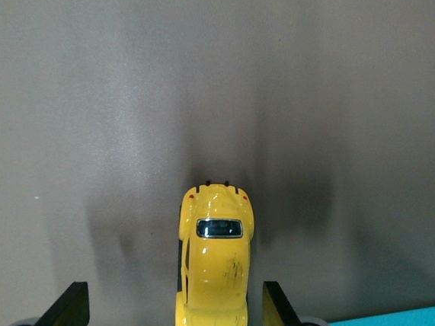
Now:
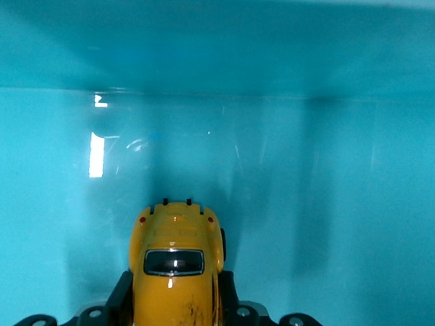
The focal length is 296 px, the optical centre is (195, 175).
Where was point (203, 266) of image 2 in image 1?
moved
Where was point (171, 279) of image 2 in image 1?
moved
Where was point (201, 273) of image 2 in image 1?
moved
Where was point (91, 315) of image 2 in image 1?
on the gripper
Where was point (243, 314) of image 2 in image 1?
on the gripper
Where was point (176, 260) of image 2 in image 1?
moved
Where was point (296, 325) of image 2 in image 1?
on the gripper
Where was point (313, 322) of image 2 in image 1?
on the gripper
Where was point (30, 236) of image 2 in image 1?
out of view
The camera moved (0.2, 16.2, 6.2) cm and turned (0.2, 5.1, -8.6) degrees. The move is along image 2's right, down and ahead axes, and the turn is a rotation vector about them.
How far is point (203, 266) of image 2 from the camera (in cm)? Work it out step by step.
Same point in image 1: it moved, so can't triangulate
Estimated depth ≈ 12.9 cm
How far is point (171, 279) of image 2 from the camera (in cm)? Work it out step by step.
Same point in image 1: it moved, so can't triangulate
Estimated depth ≈ 12.5 cm
